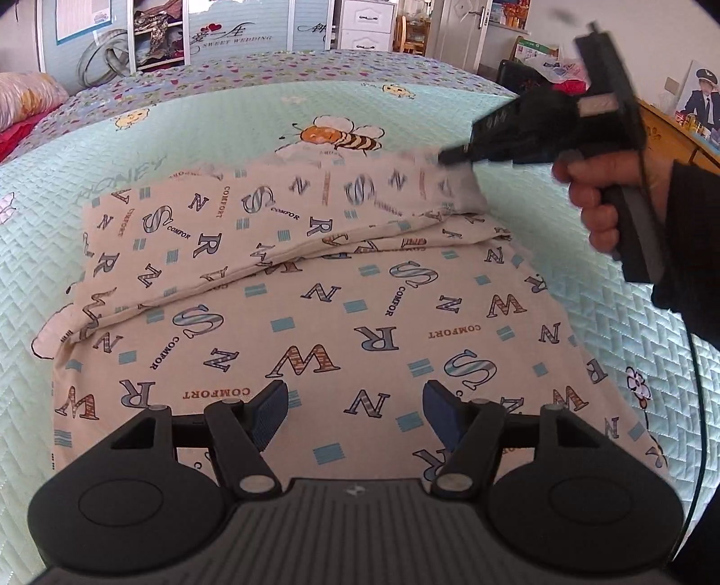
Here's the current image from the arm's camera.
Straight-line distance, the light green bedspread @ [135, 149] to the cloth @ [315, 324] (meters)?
0.429 meters.

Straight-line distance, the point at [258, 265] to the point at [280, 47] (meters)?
2.254 meters.

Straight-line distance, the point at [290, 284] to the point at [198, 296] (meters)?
0.064 meters.

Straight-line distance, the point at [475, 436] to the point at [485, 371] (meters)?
0.121 meters.

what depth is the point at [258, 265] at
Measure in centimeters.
22.4 centimeters.

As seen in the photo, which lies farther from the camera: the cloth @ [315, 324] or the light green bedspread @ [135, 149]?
The light green bedspread.

